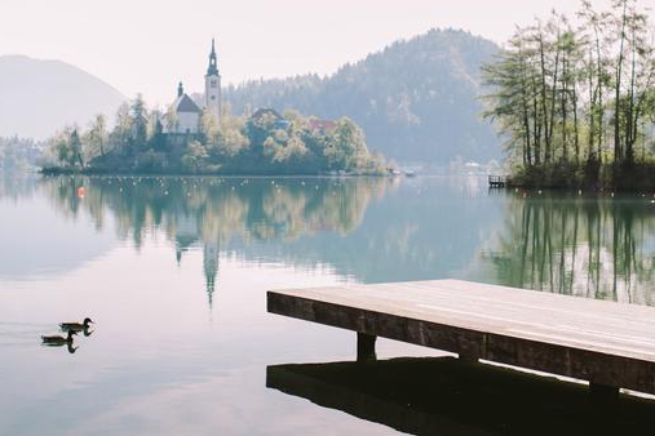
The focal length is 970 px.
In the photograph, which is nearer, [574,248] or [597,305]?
[597,305]

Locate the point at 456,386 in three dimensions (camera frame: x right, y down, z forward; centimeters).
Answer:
(175, 228, 1320)

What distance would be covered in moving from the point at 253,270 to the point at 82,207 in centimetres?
4261

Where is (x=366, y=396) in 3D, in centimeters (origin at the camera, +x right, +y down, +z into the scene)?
(50, 233, 1273)

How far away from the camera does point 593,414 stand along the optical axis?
11.6 m

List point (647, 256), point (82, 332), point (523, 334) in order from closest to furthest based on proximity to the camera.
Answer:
point (523, 334) → point (82, 332) → point (647, 256)

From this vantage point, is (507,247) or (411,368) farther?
(507,247)

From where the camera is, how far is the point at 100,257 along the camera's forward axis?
1224 inches

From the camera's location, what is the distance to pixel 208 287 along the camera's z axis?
23.2 metres

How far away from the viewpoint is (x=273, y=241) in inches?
1454

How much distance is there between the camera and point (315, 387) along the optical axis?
13.2m

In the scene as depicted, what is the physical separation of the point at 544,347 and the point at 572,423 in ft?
4.19

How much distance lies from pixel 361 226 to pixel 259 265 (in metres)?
20.7

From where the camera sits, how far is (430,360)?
14.7 m

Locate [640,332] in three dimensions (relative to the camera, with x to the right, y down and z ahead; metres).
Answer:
(3.68, 1.35, 11.48)

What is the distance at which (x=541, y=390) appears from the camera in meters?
12.9

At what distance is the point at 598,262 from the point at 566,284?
5.67 m

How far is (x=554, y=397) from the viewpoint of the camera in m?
12.5

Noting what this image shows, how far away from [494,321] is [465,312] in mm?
729

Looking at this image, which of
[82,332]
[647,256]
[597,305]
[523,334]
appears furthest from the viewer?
[647,256]

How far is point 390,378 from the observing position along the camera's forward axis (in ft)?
44.7

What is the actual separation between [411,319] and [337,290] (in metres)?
2.68

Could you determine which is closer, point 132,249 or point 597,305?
point 597,305
